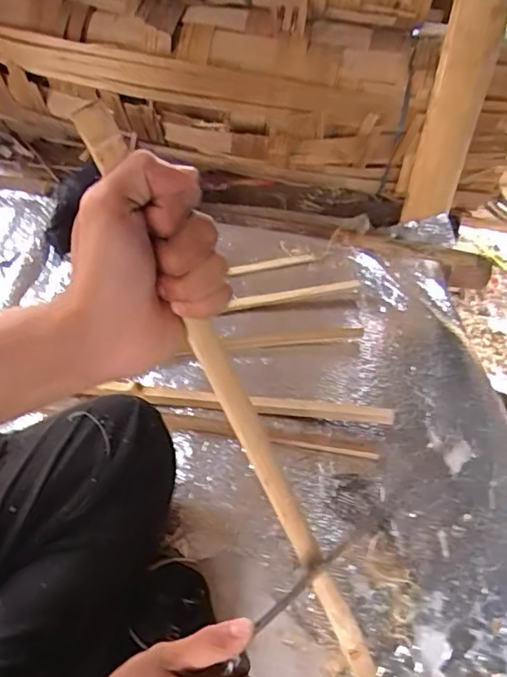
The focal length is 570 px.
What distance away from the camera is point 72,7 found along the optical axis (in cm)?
111.0

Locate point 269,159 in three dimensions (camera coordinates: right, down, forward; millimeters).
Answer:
(29, -329, 1074)

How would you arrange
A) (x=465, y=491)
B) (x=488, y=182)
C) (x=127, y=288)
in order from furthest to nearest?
1. (x=488, y=182)
2. (x=465, y=491)
3. (x=127, y=288)

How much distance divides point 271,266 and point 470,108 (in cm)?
40.5

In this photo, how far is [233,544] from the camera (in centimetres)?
56.8

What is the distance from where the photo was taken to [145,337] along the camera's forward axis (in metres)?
0.307

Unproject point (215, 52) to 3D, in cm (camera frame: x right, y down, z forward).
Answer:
(-7.5, -55.6, 113.7)

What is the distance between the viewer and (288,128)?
1.045 meters

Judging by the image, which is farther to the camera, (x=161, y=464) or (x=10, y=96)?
(x=10, y=96)

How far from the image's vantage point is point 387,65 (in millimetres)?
1065

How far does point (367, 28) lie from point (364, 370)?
683 mm

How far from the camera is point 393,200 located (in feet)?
3.918

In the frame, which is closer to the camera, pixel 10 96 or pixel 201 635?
pixel 201 635

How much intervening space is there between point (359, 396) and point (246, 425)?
395mm

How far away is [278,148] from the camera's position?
3.375ft

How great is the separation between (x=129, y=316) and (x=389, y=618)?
40.9 centimetres

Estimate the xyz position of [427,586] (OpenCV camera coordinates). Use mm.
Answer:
(172, 245, 559)

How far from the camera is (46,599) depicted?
41.3cm

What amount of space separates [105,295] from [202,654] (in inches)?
9.43

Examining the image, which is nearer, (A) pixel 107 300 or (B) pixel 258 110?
(A) pixel 107 300

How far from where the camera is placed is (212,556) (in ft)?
1.835

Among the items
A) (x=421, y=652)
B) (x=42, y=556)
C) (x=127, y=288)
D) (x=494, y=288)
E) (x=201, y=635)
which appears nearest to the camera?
(x=127, y=288)

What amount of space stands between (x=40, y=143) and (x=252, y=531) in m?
0.991
